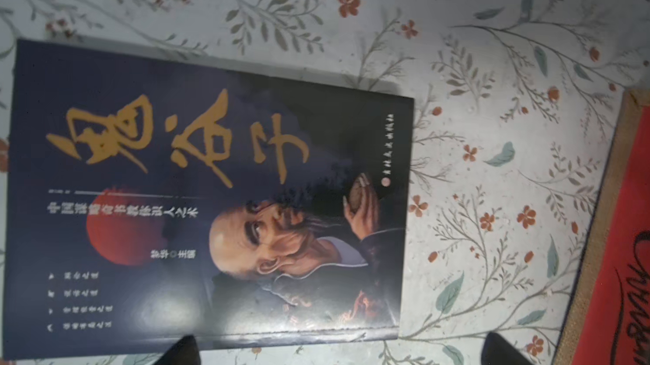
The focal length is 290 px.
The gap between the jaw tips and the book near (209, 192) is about 111 mm.
